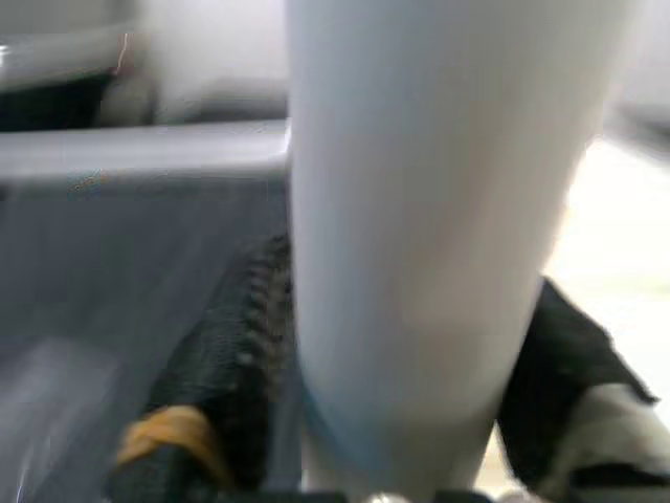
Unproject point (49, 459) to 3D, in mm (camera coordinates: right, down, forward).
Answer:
(-128, 95, 190)

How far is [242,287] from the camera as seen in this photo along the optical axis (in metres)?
0.07

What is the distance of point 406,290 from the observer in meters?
0.06

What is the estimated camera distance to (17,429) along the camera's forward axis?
0.662 feet

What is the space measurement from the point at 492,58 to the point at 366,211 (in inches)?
0.97

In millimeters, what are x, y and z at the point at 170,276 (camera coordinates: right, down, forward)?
(-120, 21, 308)

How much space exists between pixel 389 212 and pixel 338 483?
0.142 feet

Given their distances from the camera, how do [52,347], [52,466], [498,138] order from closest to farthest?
[498,138], [52,466], [52,347]

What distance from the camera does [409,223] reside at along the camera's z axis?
0.06 meters

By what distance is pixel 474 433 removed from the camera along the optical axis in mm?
62

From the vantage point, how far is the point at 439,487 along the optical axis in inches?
2.51

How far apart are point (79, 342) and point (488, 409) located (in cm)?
25.8

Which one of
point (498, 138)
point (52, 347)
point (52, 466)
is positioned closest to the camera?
point (498, 138)

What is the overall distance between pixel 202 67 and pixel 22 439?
746mm

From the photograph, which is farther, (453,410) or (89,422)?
(89,422)

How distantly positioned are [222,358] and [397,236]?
30 mm

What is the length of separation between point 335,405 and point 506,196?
0.125 feet

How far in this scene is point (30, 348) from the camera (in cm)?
24.5

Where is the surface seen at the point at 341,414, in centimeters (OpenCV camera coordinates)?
(0.1, 2.4, 6.1)

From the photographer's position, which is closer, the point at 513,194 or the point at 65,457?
the point at 513,194

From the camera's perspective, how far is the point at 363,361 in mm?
57

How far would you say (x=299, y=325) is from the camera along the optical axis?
60 millimetres

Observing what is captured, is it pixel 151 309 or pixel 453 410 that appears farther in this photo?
pixel 151 309
